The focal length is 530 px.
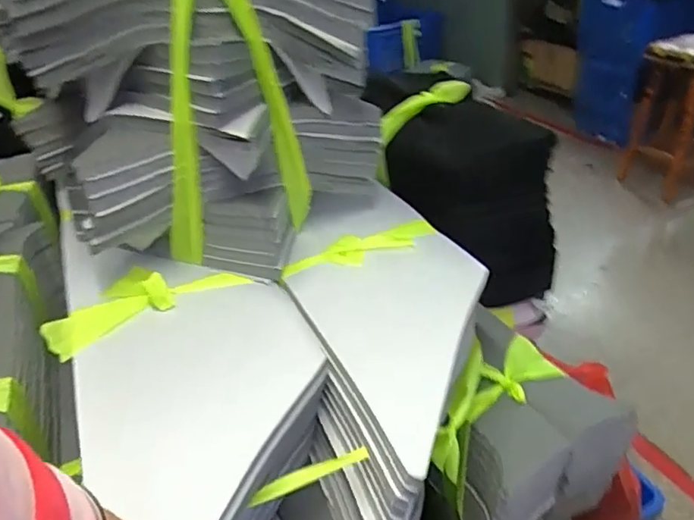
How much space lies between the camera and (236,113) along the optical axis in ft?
2.038

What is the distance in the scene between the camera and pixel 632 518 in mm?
945

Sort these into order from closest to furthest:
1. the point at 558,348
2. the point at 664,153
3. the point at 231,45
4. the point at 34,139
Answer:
the point at 231,45
the point at 34,139
the point at 558,348
the point at 664,153

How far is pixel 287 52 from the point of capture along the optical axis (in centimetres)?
67.4

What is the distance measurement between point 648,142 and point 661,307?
844 mm

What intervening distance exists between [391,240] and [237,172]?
240 mm

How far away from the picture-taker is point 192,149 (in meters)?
0.667

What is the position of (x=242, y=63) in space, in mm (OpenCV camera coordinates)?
(-120, -228, 614)

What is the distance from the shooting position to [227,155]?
658 millimetres

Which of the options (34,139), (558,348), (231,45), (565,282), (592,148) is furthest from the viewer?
(592,148)

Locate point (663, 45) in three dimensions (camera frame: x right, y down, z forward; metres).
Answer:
(1.183, -0.802, 1.886)

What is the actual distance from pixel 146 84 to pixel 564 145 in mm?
2166

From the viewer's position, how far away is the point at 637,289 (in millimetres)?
1895

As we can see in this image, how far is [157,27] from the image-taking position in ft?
2.042

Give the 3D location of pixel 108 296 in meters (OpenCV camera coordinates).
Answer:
(-0.310, 0.046, 0.720)

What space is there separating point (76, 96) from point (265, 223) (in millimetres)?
373

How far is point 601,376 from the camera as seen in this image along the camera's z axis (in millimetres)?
995

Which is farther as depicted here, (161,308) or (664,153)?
(664,153)

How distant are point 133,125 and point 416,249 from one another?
408 mm

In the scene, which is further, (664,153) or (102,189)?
(664,153)

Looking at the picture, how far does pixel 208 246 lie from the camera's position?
759 mm

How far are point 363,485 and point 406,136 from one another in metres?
0.600

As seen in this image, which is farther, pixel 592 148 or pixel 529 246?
pixel 592 148
